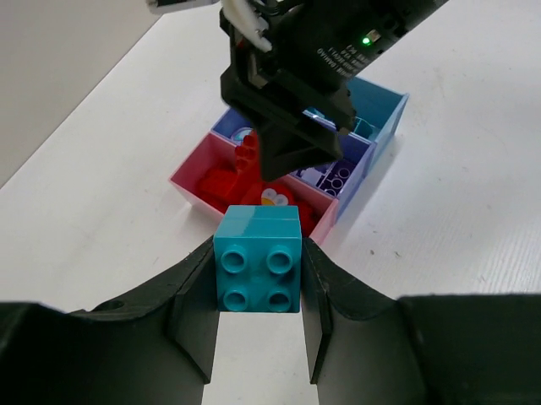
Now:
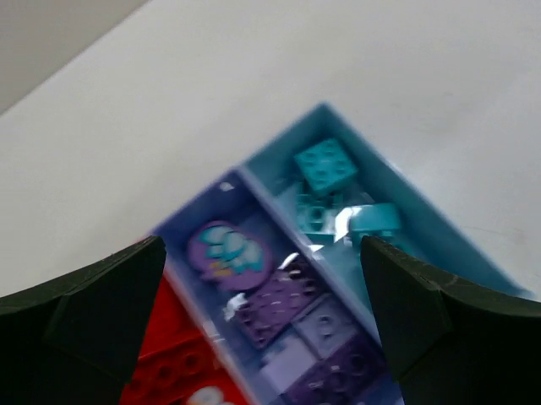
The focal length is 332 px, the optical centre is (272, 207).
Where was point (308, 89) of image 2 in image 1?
hidden
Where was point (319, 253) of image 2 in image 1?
hidden
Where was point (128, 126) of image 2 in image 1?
[156, 109]
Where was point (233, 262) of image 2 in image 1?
hidden
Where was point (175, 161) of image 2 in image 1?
[197, 119]
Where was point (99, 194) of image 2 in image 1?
[150, 152]
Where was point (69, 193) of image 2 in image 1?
[128, 158]
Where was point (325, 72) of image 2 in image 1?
hidden
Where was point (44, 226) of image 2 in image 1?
[117, 182]
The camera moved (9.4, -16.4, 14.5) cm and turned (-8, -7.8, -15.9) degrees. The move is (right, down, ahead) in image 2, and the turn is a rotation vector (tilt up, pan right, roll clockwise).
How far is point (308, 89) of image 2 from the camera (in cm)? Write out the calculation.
Match in image 1: hidden, so can't triangulate
Depth: about 31.2 cm
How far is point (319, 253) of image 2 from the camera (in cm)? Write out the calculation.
Match in image 1: hidden, so can't triangulate
Depth: about 26.1 cm
